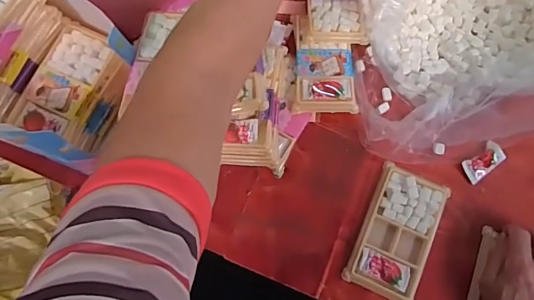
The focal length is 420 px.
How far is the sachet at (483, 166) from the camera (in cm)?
50.1
